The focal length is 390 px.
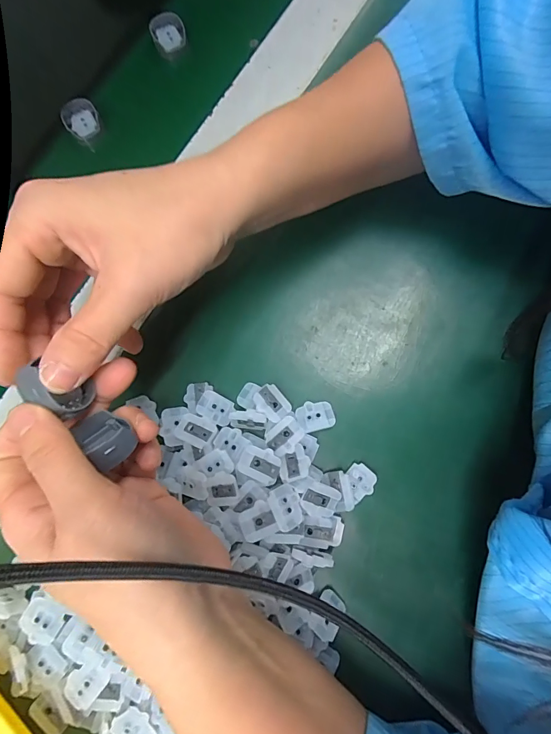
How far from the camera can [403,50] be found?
18.0 centimetres

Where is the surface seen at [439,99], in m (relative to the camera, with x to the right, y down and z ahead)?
(0.077, -0.126, 0.182)

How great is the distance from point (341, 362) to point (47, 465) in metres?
0.18

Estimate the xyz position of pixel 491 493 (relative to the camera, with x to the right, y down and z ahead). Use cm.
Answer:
(11.8, 6.9, 21.2)

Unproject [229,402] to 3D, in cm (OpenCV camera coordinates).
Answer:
(-2.8, 2.1, 22.9)

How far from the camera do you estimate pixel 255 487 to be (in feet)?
0.69

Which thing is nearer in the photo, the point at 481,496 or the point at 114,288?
the point at 114,288

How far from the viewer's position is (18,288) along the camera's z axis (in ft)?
0.51

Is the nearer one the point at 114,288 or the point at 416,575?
the point at 114,288

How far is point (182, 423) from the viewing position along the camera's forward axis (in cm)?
21.8

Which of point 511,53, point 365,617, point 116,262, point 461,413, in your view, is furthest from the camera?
point 461,413

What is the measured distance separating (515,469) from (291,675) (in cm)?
15.2

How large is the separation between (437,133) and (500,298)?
10.4cm

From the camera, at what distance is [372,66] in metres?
0.19

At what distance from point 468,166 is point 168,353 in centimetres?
19.9

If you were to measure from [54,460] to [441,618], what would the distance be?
204 millimetres

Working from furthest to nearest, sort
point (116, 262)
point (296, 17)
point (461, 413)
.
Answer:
point (296, 17)
point (461, 413)
point (116, 262)

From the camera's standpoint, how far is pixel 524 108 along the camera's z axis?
0.567ft

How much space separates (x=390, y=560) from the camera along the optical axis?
0.707 ft

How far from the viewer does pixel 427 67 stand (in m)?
0.18

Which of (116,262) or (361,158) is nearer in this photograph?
(116,262)

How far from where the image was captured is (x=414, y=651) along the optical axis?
0.20 m

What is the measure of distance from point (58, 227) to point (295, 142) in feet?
0.35
